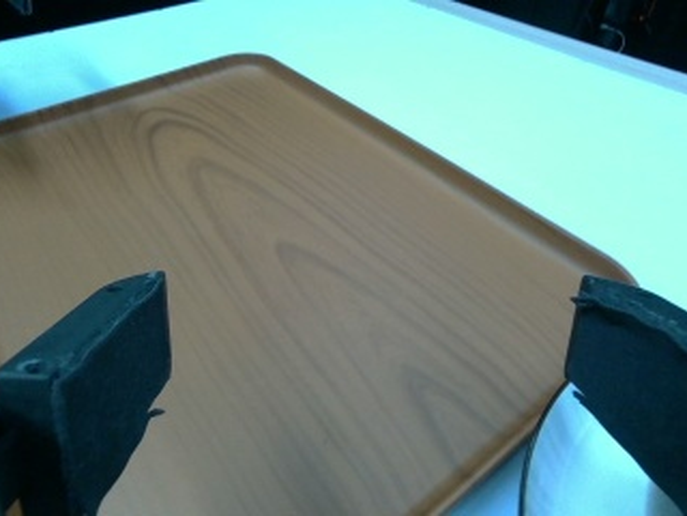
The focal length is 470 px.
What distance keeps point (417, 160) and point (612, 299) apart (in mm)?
234

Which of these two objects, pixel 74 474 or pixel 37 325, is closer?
pixel 74 474

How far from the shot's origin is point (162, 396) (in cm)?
19.0

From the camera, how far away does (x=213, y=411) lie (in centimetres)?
18.5

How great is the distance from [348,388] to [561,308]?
0.108 m

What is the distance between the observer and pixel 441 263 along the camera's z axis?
9.66 inches

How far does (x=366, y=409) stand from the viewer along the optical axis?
187mm

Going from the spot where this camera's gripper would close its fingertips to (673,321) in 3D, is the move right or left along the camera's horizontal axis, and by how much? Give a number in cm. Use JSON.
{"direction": "right", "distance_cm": 4.9}

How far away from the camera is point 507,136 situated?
13.39 inches

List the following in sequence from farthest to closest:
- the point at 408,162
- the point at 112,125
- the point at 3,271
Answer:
the point at 112,125
the point at 408,162
the point at 3,271

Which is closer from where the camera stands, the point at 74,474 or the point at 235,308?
the point at 74,474

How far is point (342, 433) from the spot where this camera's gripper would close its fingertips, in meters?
0.090

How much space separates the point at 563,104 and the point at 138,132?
1.084 ft

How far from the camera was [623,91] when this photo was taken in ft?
1.278

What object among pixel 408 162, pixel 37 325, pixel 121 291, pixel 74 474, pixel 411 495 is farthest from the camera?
pixel 408 162

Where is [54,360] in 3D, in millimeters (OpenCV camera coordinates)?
(-38, 13, 60)

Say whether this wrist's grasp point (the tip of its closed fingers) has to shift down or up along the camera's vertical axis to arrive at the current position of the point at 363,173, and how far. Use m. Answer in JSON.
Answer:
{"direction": "up", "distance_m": 0.061}

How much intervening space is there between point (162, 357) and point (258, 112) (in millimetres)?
310

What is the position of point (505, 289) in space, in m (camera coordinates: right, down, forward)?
(0.079, 0.015, 0.232)

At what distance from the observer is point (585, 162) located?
31.6 cm

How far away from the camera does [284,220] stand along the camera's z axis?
27.0 centimetres

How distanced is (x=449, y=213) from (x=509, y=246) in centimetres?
3.9

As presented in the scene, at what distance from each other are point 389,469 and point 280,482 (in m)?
0.040

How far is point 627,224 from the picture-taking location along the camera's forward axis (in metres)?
0.271

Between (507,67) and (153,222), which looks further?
(507,67)

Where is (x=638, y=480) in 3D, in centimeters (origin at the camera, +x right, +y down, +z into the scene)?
(10.3, 7.7, 16.6)

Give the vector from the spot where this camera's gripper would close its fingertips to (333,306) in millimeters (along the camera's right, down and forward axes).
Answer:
(-8, 17, 112)
